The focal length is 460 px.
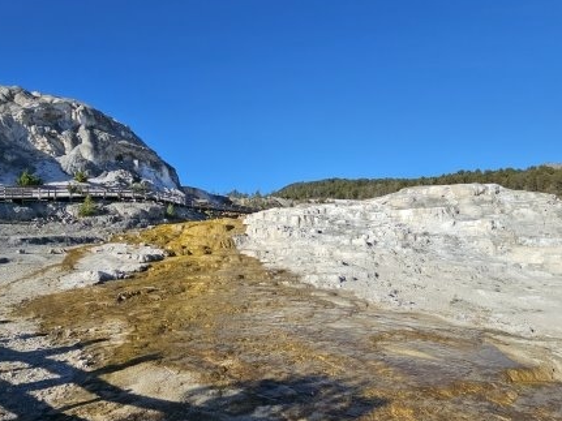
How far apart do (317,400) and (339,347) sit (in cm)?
268

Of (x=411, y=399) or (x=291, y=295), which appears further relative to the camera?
(x=291, y=295)

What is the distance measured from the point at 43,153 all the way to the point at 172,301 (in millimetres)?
59274

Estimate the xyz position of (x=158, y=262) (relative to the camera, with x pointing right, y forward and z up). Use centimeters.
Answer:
(-546, 1984, -233)

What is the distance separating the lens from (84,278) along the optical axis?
50.2ft

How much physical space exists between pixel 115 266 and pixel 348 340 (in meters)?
11.3

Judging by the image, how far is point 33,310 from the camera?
37.7ft

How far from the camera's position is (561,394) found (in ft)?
26.8

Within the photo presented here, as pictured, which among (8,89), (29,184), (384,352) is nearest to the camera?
(384,352)

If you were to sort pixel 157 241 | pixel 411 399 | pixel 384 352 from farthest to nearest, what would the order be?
pixel 157 241 → pixel 384 352 → pixel 411 399

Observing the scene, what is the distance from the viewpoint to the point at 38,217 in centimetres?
3354

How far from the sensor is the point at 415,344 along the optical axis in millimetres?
10081

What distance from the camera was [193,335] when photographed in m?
10.2

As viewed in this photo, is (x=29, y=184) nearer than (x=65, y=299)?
No

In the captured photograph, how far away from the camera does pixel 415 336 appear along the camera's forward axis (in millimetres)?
10610

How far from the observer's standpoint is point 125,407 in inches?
252

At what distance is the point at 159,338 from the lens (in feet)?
32.1

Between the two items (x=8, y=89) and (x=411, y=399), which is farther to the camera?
(x=8, y=89)

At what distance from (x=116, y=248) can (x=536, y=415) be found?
61.6 feet

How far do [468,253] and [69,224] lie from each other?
2529 cm

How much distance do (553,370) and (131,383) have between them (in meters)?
7.77

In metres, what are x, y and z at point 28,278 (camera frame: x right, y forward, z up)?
(-8.99, 15.37, -2.41)

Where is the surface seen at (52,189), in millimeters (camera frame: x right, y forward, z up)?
(-20346, 39142, 1865)
